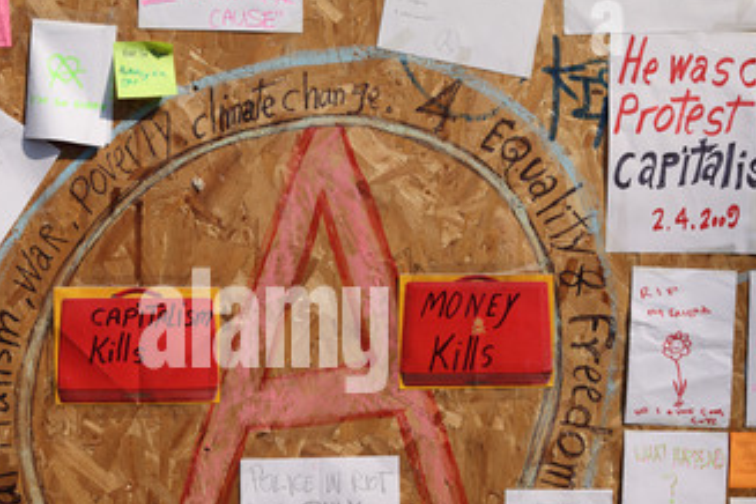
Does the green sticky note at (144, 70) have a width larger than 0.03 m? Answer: yep
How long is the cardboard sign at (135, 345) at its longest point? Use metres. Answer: 0.20 m
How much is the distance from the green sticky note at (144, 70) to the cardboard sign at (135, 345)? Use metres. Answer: 0.34 m
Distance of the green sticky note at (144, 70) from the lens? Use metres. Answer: 1.56 m
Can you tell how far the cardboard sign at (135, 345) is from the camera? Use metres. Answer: 1.59 m
